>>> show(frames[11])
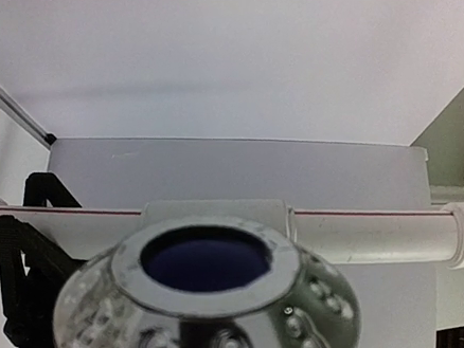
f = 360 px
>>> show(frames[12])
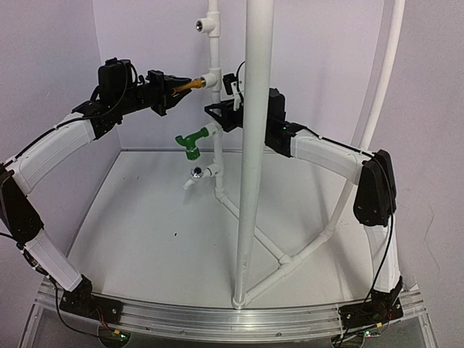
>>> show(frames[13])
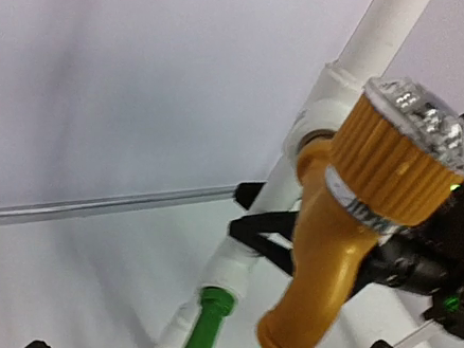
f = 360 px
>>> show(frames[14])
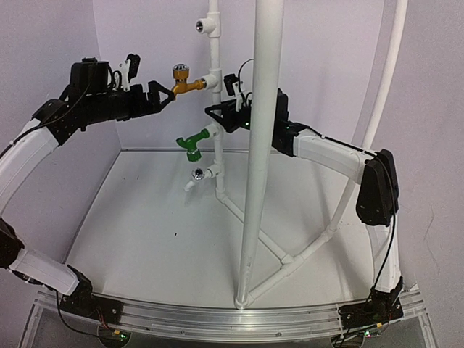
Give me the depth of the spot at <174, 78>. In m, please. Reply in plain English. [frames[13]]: The spot at <174, 78> sits 0.568 meters from the camera.
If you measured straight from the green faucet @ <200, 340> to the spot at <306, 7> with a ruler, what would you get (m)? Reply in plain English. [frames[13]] From the green faucet @ <200, 340> to the spot at <306, 7> it is 0.562 meters.
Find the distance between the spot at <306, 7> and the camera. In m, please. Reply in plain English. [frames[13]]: The scene depth at the spot at <306, 7> is 0.586 meters.
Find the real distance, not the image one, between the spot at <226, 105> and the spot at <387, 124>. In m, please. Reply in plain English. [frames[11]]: The spot at <226, 105> and the spot at <387, 124> are 0.376 meters apart.
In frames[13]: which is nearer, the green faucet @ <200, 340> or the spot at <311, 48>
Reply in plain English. In the depth comparison of the green faucet @ <200, 340> and the spot at <311, 48>, the closer one is the green faucet @ <200, 340>.
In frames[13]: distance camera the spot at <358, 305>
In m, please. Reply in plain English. By my estimate, the spot at <358, 305> is 0.724 meters from the camera.
